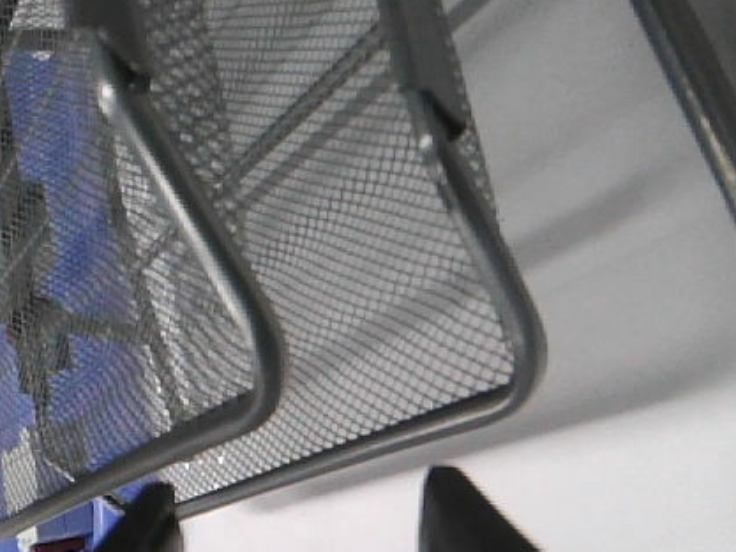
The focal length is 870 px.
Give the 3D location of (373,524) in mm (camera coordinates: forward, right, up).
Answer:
(303, 2, -87)

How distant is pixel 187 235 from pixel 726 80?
12.7 centimetres

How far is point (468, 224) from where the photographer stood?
16.0 cm

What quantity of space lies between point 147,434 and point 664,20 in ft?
0.477

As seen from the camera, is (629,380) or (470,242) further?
(629,380)

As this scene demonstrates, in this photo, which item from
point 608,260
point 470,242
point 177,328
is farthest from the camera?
point 608,260

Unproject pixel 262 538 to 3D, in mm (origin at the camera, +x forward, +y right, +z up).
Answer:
(373, -46, -115)

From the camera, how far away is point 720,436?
20.0 cm

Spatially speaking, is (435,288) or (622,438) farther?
(435,288)

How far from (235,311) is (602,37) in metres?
0.138

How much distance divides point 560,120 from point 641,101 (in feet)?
0.079

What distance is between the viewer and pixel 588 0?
229 mm

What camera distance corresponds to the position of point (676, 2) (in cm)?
19.7

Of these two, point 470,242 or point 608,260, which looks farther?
point 608,260

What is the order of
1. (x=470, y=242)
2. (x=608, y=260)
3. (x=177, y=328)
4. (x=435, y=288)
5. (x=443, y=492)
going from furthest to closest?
1. (x=435, y=288)
2. (x=608, y=260)
3. (x=177, y=328)
4. (x=470, y=242)
5. (x=443, y=492)

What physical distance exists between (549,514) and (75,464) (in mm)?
131

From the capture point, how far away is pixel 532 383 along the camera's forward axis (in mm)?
173

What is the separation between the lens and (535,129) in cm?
24.2

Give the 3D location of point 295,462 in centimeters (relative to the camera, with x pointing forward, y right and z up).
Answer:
(24.6, -2.1, -5.3)

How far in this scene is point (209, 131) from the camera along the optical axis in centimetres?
14.3

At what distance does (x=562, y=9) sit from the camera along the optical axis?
23.5cm

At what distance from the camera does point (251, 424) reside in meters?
0.148

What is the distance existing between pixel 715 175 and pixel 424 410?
80mm
